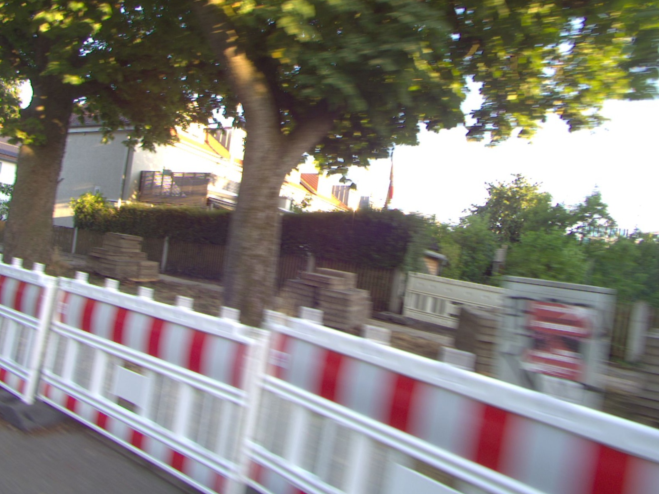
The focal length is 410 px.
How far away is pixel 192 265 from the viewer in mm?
12635

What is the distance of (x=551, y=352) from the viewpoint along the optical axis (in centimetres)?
357

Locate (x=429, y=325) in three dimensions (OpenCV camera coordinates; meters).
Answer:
(2.19, 1.65, 9.10)

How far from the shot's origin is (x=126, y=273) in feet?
26.1

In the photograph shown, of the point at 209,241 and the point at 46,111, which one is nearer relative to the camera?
the point at 46,111

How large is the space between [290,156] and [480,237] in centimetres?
1188

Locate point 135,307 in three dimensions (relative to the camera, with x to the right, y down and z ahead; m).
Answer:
(-3.01, 0.91, 6.21)

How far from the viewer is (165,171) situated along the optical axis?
1736cm

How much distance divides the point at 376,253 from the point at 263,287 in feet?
16.2

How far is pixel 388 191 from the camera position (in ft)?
46.8

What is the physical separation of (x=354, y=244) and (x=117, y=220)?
31.4 feet

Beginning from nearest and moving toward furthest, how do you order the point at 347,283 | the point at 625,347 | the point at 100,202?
the point at 347,283 → the point at 625,347 → the point at 100,202

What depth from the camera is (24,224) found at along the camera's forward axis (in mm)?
7894

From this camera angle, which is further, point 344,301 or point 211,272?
point 211,272

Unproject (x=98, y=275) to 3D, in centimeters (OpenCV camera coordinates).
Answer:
(-481, 56, 832)

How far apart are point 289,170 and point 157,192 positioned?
1394 centimetres

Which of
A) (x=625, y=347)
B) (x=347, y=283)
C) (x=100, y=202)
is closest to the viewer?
(x=347, y=283)

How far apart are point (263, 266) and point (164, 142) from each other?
7.67 metres

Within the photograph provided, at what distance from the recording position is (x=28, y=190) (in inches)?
314

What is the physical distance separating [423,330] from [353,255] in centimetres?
239

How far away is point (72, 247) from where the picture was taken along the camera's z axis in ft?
52.1

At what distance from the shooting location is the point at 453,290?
8601 mm

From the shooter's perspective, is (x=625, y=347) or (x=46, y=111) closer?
(x=625, y=347)
